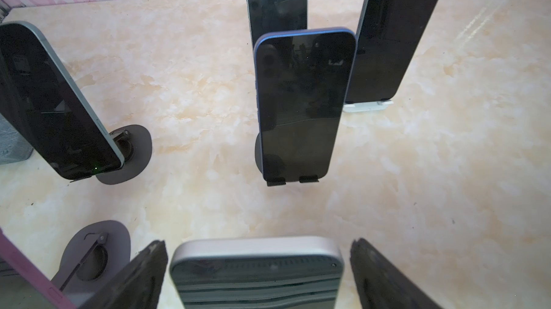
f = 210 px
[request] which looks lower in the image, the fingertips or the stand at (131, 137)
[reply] the fingertips
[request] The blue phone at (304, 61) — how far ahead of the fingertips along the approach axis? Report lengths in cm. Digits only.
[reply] 8.9
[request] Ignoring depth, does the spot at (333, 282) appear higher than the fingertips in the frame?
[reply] no
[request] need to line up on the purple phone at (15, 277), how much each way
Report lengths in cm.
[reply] 16.1 to the left, 5.2 down
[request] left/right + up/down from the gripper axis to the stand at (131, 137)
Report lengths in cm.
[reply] 18.6 to the left, 4.9 down
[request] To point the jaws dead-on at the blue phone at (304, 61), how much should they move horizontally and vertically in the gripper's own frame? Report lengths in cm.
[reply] 3.3 to the right, 6.7 up
